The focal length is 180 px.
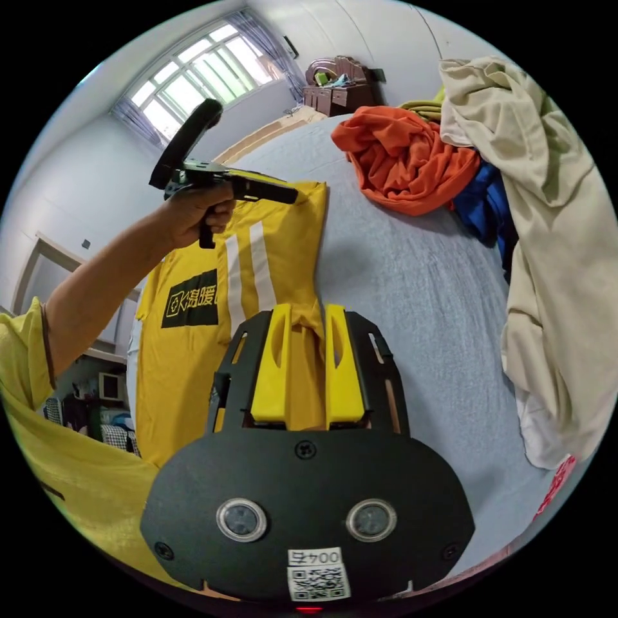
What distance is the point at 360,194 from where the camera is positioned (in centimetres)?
28.9

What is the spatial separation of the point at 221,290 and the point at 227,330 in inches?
3.78

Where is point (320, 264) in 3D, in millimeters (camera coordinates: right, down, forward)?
(17, -76, 275)

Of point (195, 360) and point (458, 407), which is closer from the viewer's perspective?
point (458, 407)

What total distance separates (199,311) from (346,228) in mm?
347

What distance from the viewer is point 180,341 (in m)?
0.362

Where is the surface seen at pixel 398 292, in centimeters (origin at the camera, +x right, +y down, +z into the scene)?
(11.5, -2.7, 21.6)

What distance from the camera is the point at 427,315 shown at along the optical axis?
194mm

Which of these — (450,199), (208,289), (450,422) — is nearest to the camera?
(450,422)

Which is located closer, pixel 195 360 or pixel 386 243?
pixel 386 243

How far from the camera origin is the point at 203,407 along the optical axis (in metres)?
0.281

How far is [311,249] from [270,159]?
520mm

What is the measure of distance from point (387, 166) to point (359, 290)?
0.231 meters

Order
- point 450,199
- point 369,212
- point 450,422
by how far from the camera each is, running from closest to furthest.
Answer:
point 450,422 → point 450,199 → point 369,212

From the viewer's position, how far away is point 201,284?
0.384 meters

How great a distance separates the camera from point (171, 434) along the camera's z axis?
30.0 centimetres

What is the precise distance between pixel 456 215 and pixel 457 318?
0.175 m

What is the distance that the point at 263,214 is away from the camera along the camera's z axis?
14.57 inches

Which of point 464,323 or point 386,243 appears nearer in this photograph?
point 464,323

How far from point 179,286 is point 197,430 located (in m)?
0.383

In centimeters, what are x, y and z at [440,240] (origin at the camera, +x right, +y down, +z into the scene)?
(19.1, -10.7, 21.0)

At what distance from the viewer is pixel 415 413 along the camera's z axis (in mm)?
167

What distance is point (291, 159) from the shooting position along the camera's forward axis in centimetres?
43.9
